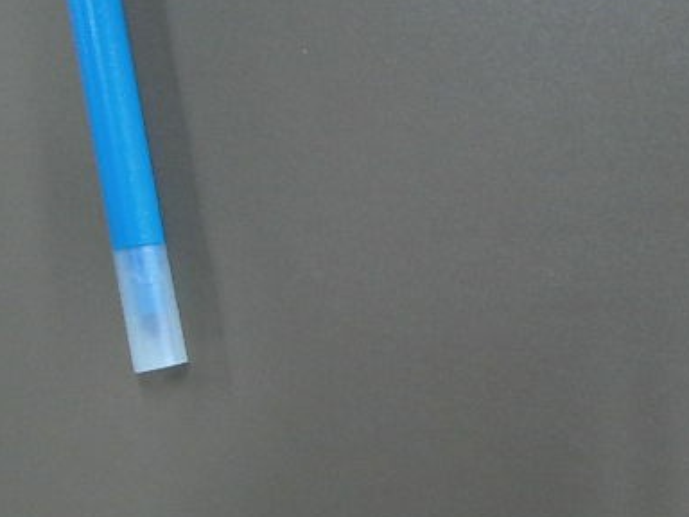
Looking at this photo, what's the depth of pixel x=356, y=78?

That's 23.4 cm.

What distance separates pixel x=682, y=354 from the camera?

21.8 cm or so.

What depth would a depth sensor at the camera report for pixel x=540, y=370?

Depth: 22.5 cm.

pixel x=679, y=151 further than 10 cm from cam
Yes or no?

Yes

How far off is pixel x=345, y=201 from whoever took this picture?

Maybe 23.5 cm.

